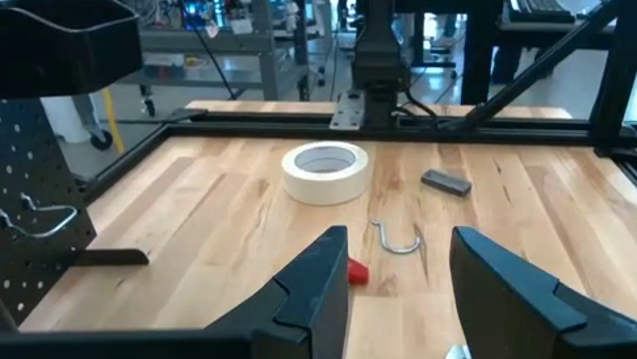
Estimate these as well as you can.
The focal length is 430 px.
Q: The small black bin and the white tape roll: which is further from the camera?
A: white tape roll
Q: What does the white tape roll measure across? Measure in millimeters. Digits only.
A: 109
